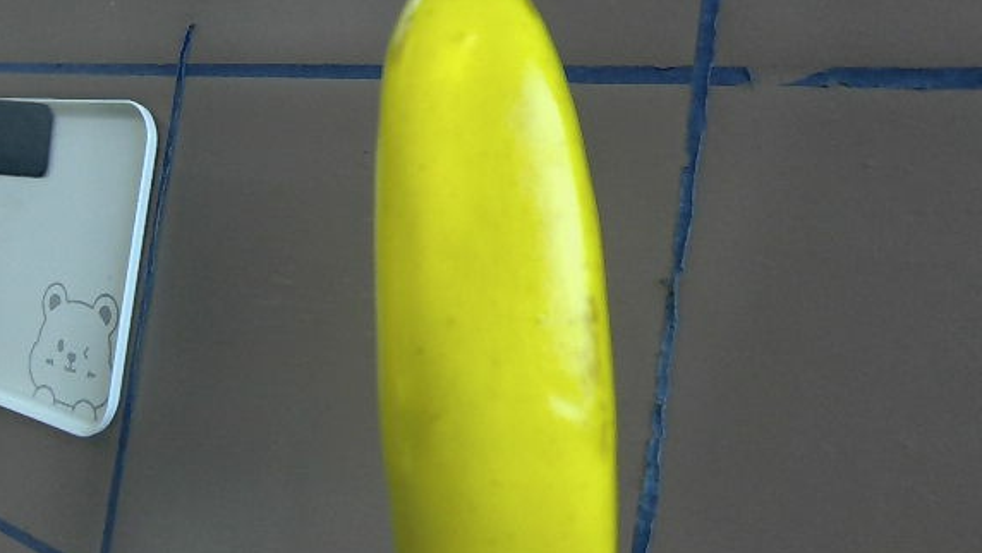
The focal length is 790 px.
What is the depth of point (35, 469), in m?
0.66
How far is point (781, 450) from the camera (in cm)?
37.6
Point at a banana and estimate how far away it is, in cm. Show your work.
Location: (491, 303)
Edge pixels: (377, 285), (603, 275)
Size in the image = √((603 - 377)² + (285 - 275)²) = 226 px
True size ≈ 3.4 cm
Depth = focal length · true size / size in the image = 790 · 3.4 / 226 = 11.9 cm
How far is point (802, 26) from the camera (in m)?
0.39
